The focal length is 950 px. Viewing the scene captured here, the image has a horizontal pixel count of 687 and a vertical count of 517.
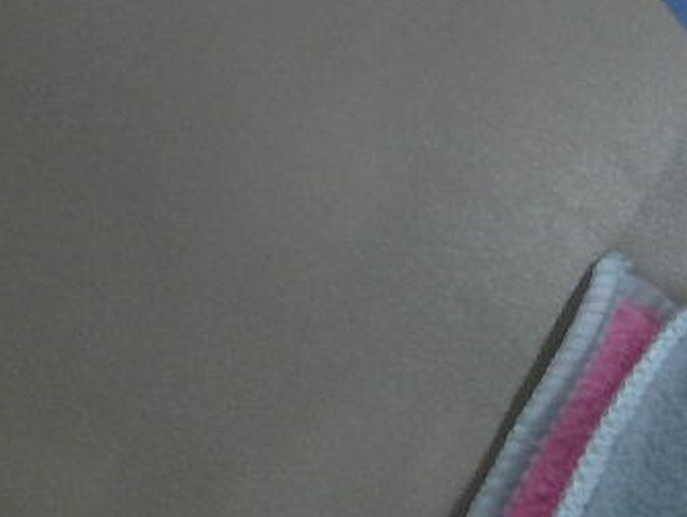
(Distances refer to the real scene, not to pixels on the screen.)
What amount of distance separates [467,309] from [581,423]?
0.100ft

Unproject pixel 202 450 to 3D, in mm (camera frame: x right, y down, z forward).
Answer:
(-22, 30, 152)

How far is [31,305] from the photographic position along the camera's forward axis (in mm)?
145

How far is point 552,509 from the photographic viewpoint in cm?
17.0

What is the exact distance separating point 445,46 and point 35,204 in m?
0.08

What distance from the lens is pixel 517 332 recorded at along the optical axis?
17.3 centimetres

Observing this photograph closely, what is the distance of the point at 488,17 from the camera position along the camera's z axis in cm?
17.6

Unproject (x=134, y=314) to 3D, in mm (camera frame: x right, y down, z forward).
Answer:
(-32, 8, 150)

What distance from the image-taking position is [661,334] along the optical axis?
175mm

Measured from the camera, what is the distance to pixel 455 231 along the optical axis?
170mm

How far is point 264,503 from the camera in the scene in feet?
0.51

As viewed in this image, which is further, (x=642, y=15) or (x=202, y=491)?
(x=642, y=15)

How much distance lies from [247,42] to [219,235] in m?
0.03

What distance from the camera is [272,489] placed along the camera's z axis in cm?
15.5

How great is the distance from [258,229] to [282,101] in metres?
0.02

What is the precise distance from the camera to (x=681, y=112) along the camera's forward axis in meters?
0.19

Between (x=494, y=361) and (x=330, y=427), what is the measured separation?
0.03 m

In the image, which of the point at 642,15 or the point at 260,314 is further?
the point at 642,15

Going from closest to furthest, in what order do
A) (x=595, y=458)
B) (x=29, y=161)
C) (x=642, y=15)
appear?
1. (x=29, y=161)
2. (x=595, y=458)
3. (x=642, y=15)

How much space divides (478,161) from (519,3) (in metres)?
0.03

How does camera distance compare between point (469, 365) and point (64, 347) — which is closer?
point (64, 347)

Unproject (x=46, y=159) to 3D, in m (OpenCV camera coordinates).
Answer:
(-0.044, -0.015, 0.147)

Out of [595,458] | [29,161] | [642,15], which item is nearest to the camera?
[29,161]
